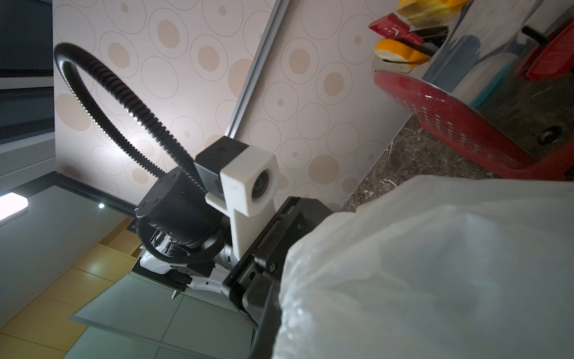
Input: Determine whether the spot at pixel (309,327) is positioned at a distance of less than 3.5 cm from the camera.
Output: no
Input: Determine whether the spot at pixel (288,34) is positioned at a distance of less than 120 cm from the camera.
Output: yes
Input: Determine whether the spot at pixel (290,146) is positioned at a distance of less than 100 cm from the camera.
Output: yes
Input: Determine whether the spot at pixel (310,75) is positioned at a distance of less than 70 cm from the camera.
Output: yes
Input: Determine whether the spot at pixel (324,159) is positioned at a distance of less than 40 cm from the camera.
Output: no
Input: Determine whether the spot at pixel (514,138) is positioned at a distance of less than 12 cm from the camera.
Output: no
